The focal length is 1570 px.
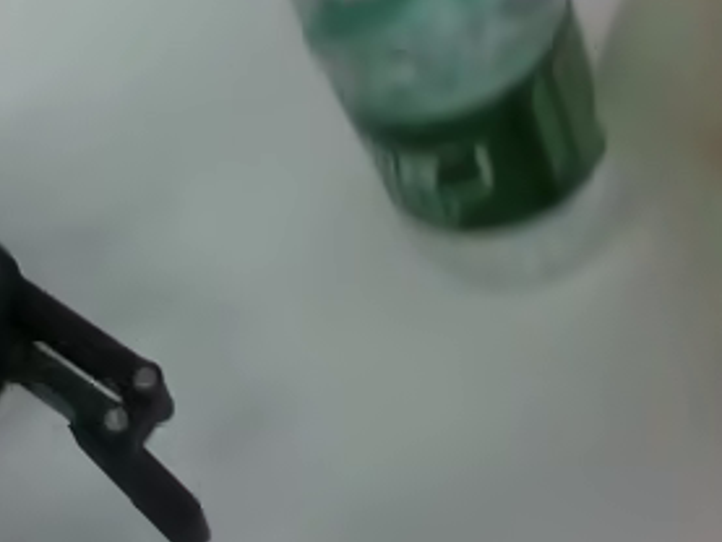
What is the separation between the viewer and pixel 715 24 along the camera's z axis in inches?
15.81

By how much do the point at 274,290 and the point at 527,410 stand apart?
8.3 cm

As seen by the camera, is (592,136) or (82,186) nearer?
(592,136)

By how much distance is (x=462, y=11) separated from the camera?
0.34m

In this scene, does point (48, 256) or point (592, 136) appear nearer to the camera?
point (592, 136)

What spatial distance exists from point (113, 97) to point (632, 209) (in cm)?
17.5

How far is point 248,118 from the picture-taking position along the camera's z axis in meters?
0.48

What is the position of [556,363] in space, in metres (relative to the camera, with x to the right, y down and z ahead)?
(0.049, 0.023, 0.407)

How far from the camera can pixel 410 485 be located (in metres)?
0.40

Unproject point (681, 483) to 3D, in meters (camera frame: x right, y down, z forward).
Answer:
(0.074, 0.050, 0.382)

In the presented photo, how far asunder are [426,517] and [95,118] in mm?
184

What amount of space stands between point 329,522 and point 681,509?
0.281 ft

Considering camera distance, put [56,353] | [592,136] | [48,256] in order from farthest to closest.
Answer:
[48,256] > [592,136] > [56,353]

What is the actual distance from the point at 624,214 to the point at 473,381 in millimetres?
61

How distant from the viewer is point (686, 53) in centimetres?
39.3

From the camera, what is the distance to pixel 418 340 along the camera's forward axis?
422mm

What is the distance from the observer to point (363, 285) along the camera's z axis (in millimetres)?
437

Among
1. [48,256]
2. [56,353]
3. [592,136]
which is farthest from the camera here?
[48,256]

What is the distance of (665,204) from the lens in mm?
423

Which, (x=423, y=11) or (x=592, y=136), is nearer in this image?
(x=423, y=11)

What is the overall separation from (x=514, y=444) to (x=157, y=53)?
0.623 ft

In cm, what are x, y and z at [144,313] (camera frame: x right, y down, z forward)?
(-6.3, 1.3, 45.4)

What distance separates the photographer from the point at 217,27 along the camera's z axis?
50.8cm
